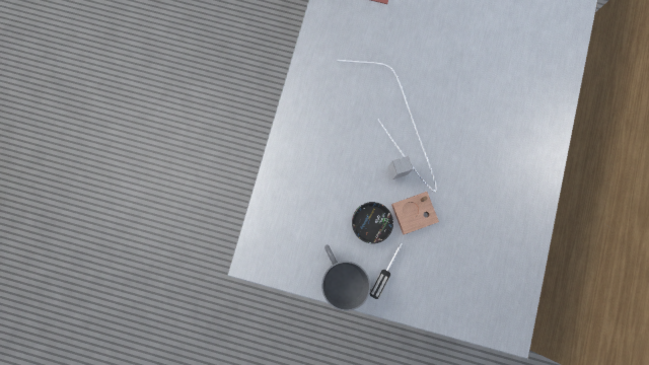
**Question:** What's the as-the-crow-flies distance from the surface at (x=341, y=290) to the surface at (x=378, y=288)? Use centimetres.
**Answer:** 7.2

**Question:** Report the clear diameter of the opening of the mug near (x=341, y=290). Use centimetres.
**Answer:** 8.2

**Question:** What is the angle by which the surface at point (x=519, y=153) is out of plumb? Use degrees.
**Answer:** 90

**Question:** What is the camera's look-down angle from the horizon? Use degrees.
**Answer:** 81

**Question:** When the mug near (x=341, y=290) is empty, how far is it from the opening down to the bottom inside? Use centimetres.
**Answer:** 7.2

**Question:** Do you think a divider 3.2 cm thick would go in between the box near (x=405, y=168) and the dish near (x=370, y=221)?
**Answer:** yes

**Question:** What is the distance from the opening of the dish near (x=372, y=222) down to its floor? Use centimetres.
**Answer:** 1.4

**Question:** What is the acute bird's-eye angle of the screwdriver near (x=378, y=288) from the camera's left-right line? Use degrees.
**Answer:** 61

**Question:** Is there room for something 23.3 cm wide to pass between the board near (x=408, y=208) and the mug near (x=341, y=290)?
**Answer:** no

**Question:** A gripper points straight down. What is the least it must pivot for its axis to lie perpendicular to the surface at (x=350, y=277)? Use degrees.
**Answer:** 0

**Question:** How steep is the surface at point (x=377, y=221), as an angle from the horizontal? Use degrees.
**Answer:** 0

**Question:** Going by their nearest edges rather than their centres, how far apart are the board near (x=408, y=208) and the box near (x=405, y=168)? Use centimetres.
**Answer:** 4.4

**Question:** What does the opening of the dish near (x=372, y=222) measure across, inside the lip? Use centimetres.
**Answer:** 7.6

